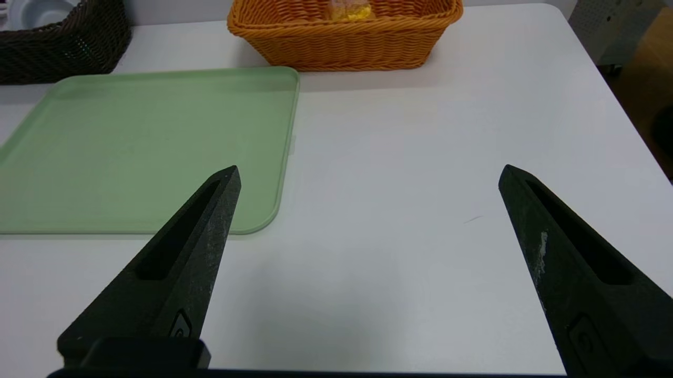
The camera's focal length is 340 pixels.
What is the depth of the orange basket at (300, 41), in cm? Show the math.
Actual size ≈ 24.8 cm
Edges: (236, 35), (440, 35)
Size in the image = 440 - 236 = 204 px
Distance from the camera = focal length * actual size / size in the image = 340 * 24.8 / 204 = 41.3 cm
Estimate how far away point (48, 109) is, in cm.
48.7
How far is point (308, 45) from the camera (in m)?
0.437
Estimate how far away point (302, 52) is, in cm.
45.0
